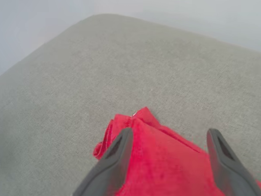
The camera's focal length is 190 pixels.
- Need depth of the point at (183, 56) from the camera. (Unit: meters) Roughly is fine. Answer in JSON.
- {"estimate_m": 0.36}
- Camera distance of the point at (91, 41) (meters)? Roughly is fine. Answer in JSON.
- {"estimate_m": 0.51}
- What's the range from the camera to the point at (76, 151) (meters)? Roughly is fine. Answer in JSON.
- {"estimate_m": 0.30}
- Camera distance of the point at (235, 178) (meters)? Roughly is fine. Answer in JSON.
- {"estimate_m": 0.07}
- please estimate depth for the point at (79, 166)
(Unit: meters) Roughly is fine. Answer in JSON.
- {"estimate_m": 0.28}
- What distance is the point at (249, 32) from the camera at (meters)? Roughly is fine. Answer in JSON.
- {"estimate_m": 0.49}
